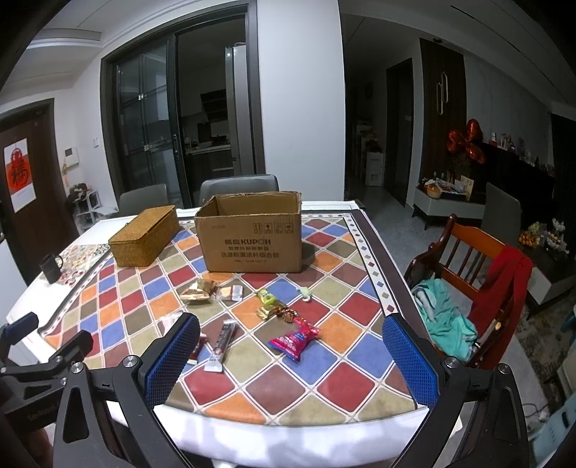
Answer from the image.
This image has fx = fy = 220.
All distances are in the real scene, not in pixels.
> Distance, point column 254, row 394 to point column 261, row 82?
167cm
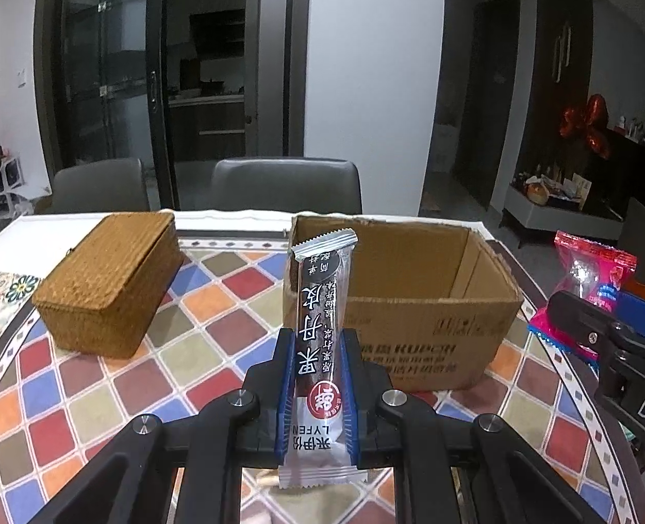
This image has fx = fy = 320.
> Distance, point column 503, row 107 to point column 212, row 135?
295cm
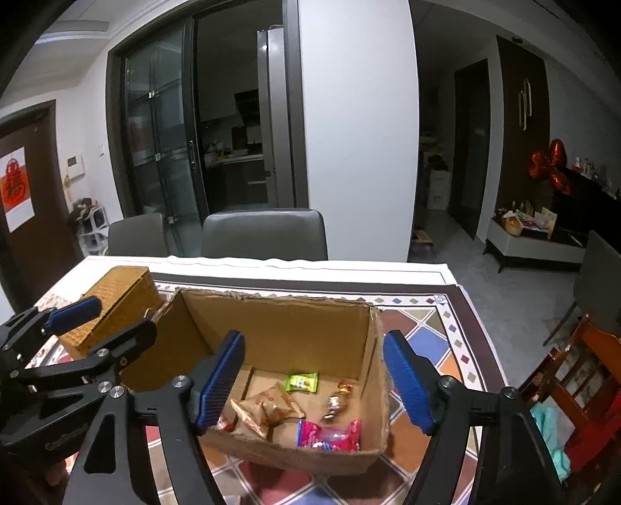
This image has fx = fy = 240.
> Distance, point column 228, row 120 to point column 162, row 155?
221cm
